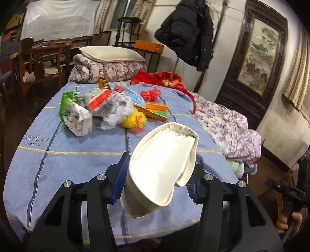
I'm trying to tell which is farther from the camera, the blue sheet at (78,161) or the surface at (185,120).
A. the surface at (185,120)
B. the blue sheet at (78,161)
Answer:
A. the surface at (185,120)
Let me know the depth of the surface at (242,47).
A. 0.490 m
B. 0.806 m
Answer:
B. 0.806 m
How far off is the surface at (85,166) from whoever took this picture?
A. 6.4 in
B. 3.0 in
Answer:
A. 6.4 in
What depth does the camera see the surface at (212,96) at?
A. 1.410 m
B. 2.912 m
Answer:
A. 1.410 m
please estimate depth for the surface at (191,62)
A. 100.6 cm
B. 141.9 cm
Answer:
A. 100.6 cm
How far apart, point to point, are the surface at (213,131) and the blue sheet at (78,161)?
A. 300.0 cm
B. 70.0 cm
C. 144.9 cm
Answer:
B. 70.0 cm
